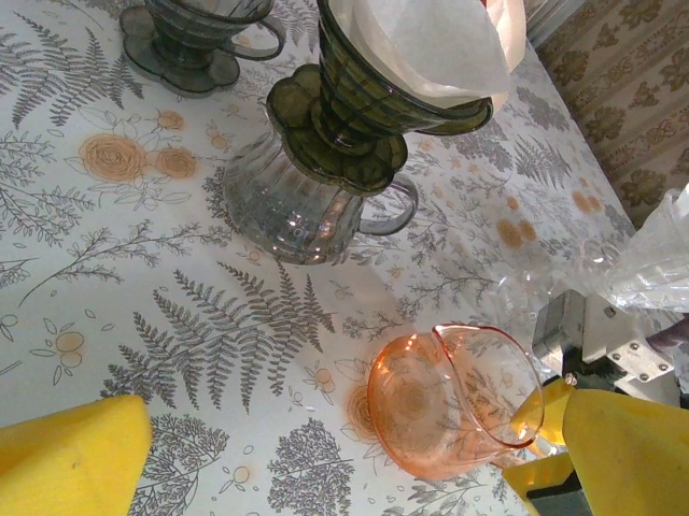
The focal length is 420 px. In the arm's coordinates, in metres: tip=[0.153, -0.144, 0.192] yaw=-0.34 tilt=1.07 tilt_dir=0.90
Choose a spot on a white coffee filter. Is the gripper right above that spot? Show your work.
White coffee filter: at (420, 44)
Where the gripper would land: (186, 466)
Gap right in the picture ≈ 0.059 m
Gap up in the picture ≈ 0.212 m
Picture right, in the arm's axes = (cos(yaw), sin(yaw)) = (cos(-0.34), sin(-0.34)) = (0.943, -0.333)
Picture up, in the arm's axes = (-sin(yaw), cos(yaw)) = (0.333, 0.943)
Move = gap right · picture right + gap up · picture up = 0.059 · (0.943, -0.333) + 0.212 · (0.333, 0.943) = (0.126, 0.180) m
Goal = tip + move = (0.153, -0.144) + (0.126, 0.180) = (0.279, 0.036) m
Distance to move = √(0.126² + 0.180²) = 0.220 m
Lined up (within 0.02 m)? 0.220 ≥ 0.02, so no
